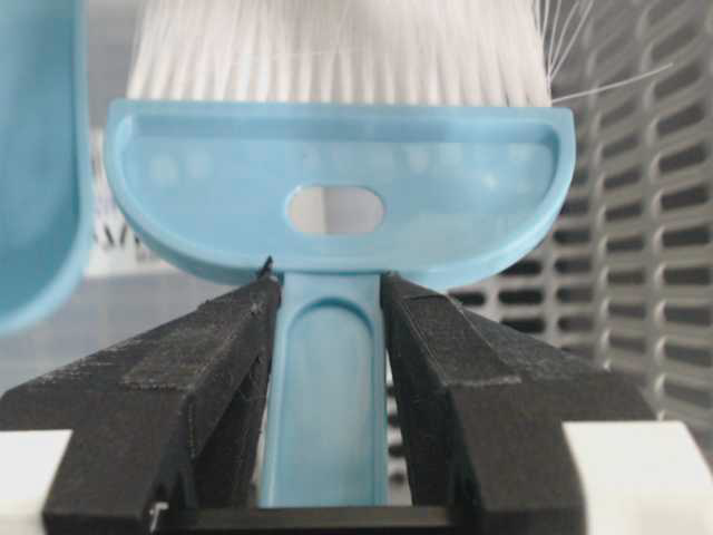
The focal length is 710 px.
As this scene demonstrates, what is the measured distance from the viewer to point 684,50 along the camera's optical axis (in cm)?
26.2

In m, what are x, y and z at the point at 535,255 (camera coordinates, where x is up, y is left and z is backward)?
(0.004, -0.095, -0.351)

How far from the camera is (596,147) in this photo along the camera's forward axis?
0.32 meters

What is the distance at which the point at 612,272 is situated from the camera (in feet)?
1.02

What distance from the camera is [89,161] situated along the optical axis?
0.26 metres

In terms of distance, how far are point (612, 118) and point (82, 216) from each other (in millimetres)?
219

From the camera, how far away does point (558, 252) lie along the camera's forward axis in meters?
0.35

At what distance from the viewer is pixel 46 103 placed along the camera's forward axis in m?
0.26

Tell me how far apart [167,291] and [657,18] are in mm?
215

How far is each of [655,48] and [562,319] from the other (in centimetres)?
13.6

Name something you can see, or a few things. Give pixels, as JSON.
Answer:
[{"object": "hand brush", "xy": [334, 191]}]

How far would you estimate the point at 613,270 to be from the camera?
309mm

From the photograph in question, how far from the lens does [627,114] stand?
29.3 centimetres

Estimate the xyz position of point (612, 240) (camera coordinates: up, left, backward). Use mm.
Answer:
(10, -117, -309)

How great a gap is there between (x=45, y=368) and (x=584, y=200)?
0.24 m
